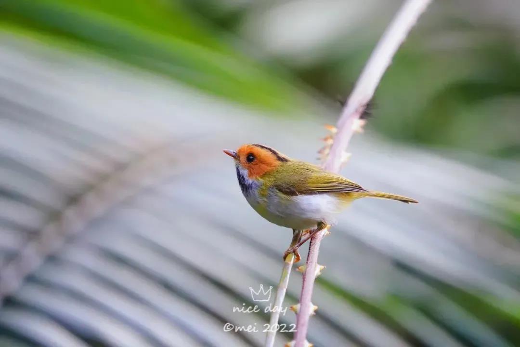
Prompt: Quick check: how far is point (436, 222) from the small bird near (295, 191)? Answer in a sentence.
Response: The small bird near (295, 191) lies at a distance from point (436, 222) of about 7.2 cm.

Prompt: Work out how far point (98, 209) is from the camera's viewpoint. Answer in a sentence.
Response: The range from the camera to point (98, 209) is 43.1 cm.

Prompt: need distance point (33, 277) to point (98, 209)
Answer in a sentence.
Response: The vector from point (33, 277) to point (98, 209) has a length of 5.4 cm.

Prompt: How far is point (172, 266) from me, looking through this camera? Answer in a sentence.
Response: The depth of point (172, 266) is 41.4 cm.

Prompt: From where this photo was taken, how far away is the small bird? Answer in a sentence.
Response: From where the picture was taken, the small bird is about 45.9 cm away.

